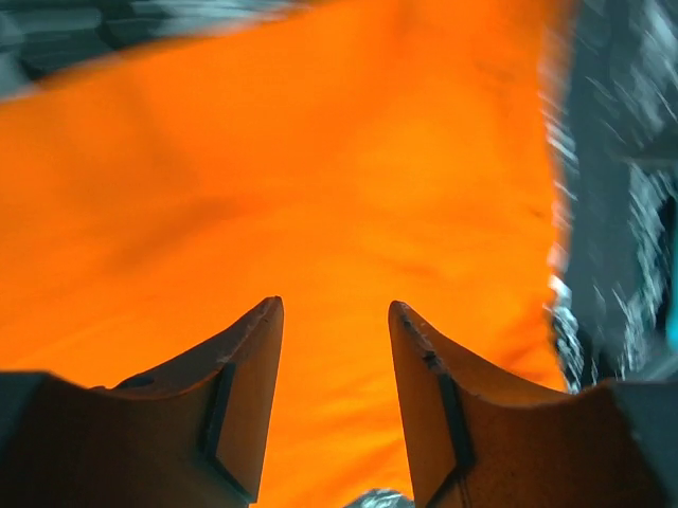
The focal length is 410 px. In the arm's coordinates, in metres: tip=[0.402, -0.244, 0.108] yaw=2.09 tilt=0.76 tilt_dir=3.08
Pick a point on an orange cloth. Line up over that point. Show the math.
Orange cloth: at (340, 158)
Where the gripper would land: (262, 257)
Gap right in the image ≈ 0.043 m
Gap up in the image ≈ 0.053 m
Image right, in the arm's axes = (cos(yaw), sin(yaw)) = (cos(2.09), sin(2.09)) = (-0.496, 0.868)
Image up, in the arm's axes = (-sin(yaw), cos(yaw)) = (-0.868, -0.496)
Move = gap right × image right + gap up × image up = 0.043 × (-0.496, 0.868) + 0.053 × (-0.868, -0.496) = (-0.067, 0.011) m
New position = tip + move = (0.402, -0.244) + (-0.067, 0.011) = (0.335, -0.233) m
Length of the move = √((-0.067)² + 0.011²) = 0.068 m
Lined up already (within 0.02 m)? 0.068 ≥ 0.02, so no
